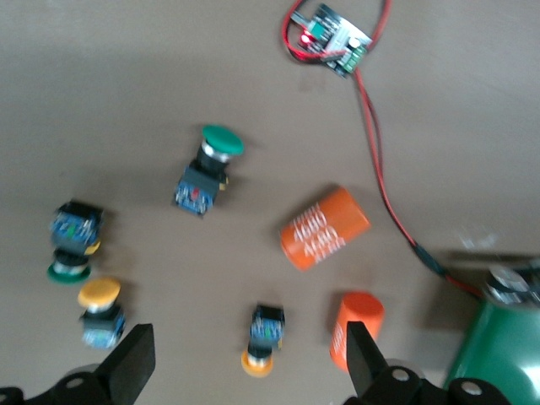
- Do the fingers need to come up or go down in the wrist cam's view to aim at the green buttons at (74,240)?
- It has to go up to point at the green buttons at (74,240).
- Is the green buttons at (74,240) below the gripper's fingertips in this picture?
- No.
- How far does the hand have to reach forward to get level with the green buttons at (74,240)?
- I'd say 0.149 m.
